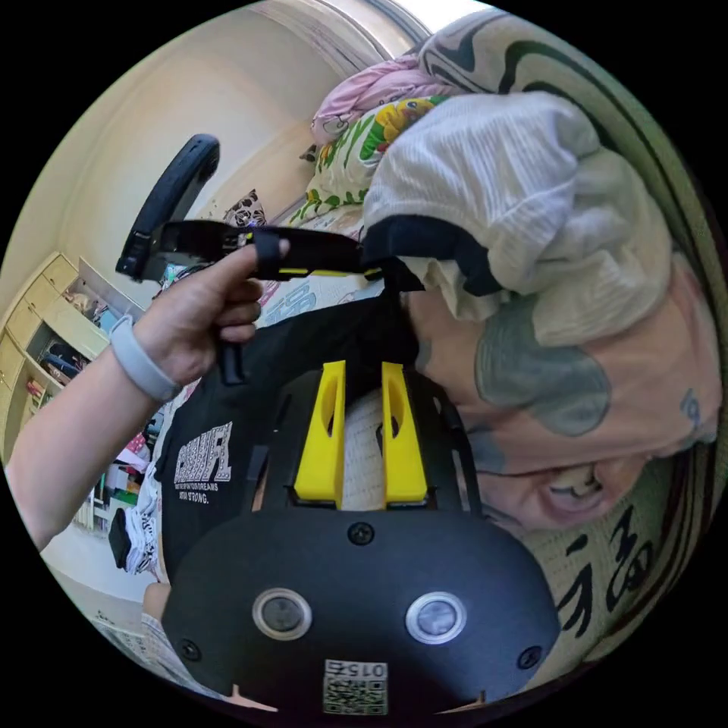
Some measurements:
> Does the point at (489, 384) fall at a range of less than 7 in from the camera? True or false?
True.
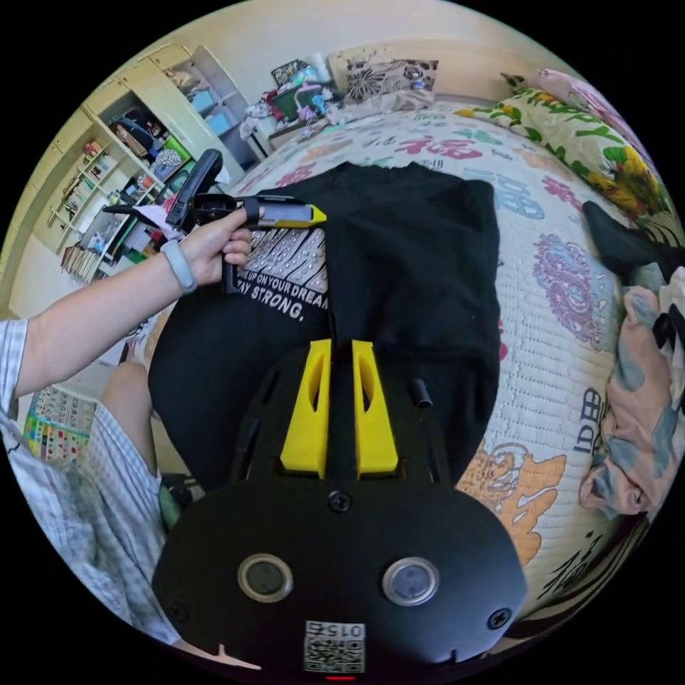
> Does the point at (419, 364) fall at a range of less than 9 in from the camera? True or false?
True.
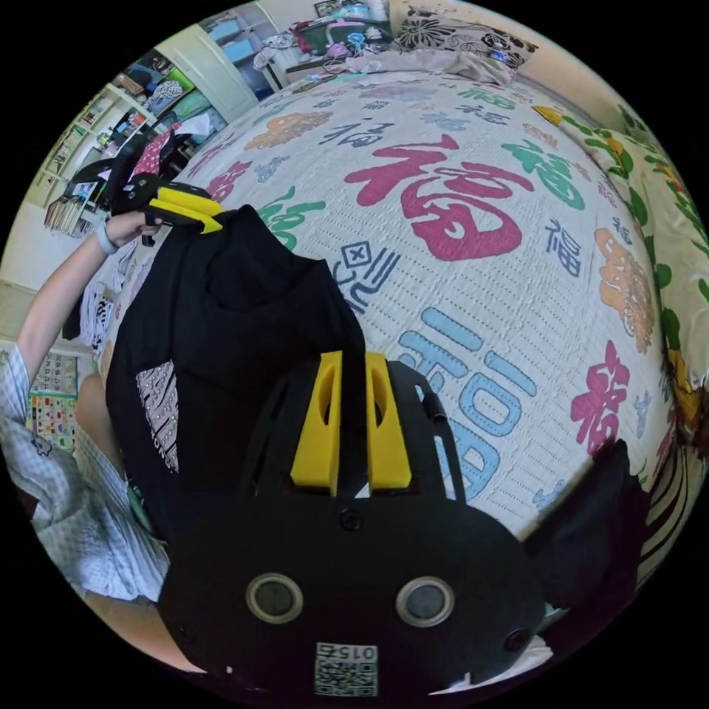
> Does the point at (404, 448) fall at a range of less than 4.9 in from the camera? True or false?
True.
